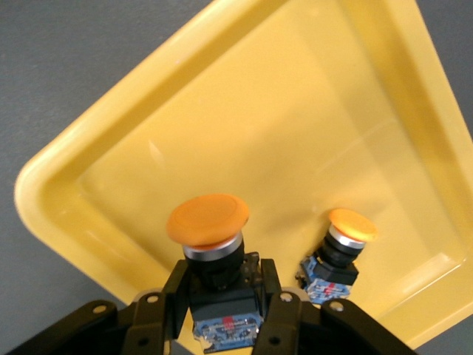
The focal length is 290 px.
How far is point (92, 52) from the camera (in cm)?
17.5
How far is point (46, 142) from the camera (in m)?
0.19
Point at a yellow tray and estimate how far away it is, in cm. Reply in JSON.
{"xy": [304, 109], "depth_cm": 20.1}
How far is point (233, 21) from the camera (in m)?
0.16
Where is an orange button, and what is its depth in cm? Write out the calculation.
Pixel: (208, 220)
Opposite edges: (167, 226), (248, 214)
Size in pixels = sqrt((248 - 167)^2 + (226 - 214)^2) = 82 px
Real size ≈ 4.0 cm
Distance from the camera = focal length * real size / size in pixels = 290 * 4.0 / 82 = 14.1 cm
